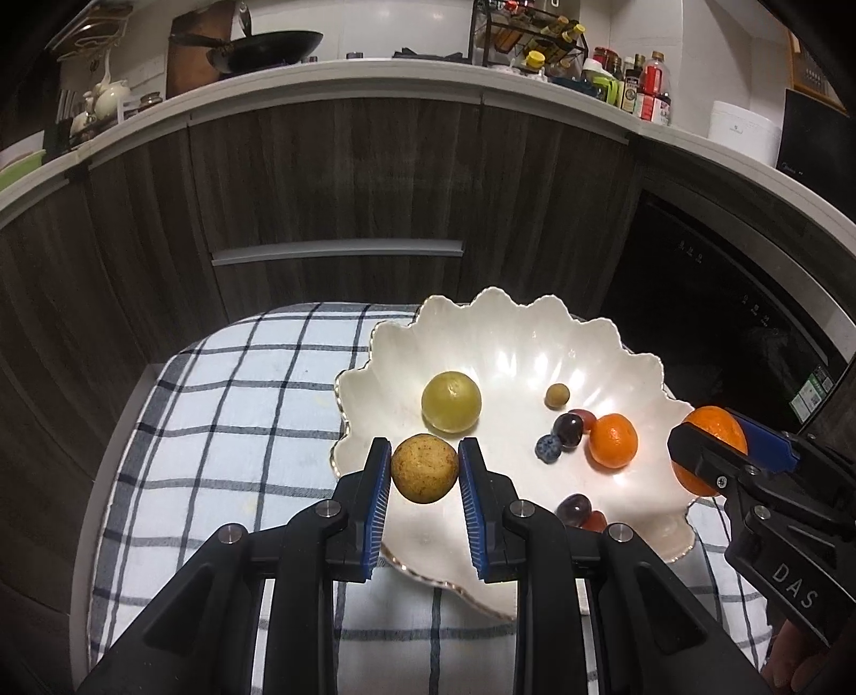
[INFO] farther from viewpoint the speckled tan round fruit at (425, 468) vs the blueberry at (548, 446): the blueberry
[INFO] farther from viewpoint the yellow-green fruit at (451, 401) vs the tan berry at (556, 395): the tan berry
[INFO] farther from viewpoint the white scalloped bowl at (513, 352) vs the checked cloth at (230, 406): the white scalloped bowl
